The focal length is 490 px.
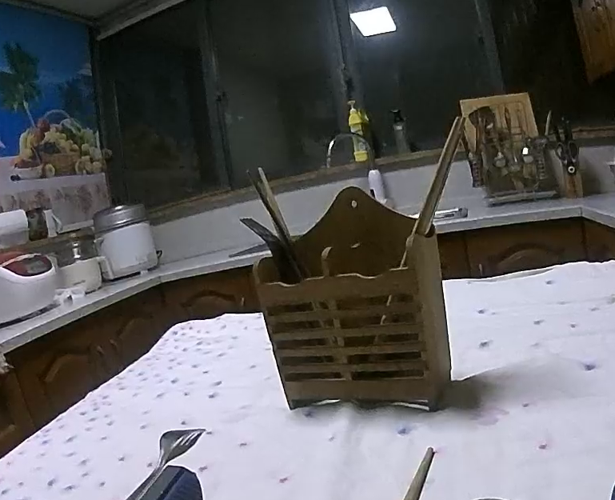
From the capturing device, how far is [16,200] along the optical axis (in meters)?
1.940

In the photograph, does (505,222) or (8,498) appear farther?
(505,222)

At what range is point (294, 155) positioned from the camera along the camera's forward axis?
91.04 inches

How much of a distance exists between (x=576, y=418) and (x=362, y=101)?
204.6 centimetres

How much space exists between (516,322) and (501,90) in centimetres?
175.5

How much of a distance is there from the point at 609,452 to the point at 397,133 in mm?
1917

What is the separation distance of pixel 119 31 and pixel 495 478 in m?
2.935

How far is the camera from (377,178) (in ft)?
6.310

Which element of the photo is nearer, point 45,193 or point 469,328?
point 469,328

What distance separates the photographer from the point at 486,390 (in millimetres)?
386

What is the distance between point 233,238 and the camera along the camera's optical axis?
2276mm

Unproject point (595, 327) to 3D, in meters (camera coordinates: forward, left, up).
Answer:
(0.454, -0.303, -0.076)

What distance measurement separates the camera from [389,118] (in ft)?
7.010

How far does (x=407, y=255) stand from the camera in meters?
0.373

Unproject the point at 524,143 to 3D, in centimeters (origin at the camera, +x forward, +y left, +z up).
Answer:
(169.9, -78.9, 42.2)

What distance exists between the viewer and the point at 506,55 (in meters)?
1.960

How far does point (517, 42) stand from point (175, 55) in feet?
5.580

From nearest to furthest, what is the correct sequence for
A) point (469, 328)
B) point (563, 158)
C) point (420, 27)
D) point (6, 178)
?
1. point (469, 328)
2. point (563, 158)
3. point (6, 178)
4. point (420, 27)

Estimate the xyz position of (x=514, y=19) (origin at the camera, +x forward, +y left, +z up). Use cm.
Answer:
(193.1, -87.1, 108.6)

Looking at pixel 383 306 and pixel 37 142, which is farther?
pixel 37 142

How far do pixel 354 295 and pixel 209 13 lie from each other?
2.443m

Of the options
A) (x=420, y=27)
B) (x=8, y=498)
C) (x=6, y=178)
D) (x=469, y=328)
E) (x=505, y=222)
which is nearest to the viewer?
(x=8, y=498)

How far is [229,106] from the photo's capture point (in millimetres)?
2400
